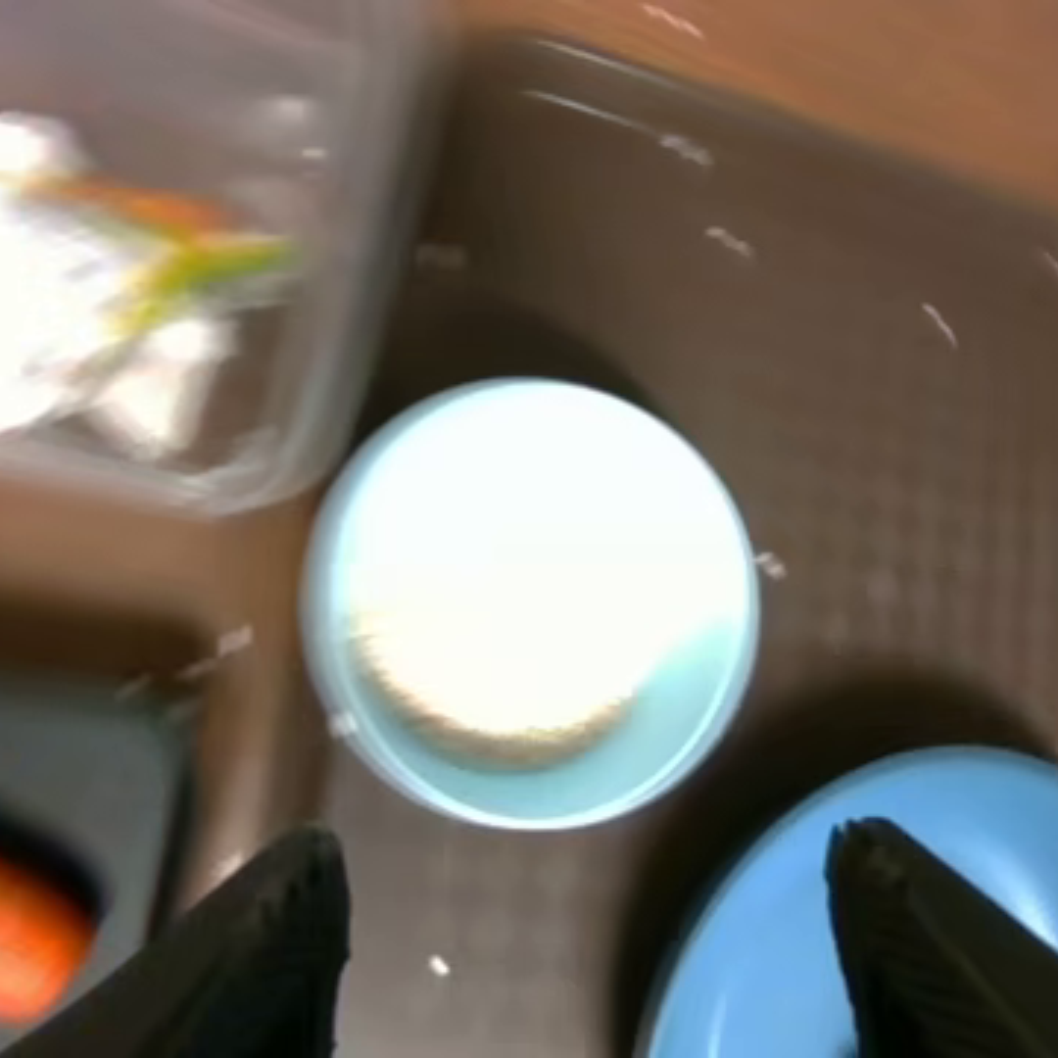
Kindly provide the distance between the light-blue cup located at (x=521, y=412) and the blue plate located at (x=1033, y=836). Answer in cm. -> About 23.1cm
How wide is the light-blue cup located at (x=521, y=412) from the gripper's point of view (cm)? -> About 12.3cm
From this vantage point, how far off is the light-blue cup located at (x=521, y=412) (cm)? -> About 26.4cm
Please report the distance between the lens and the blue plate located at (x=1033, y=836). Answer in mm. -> About 330mm
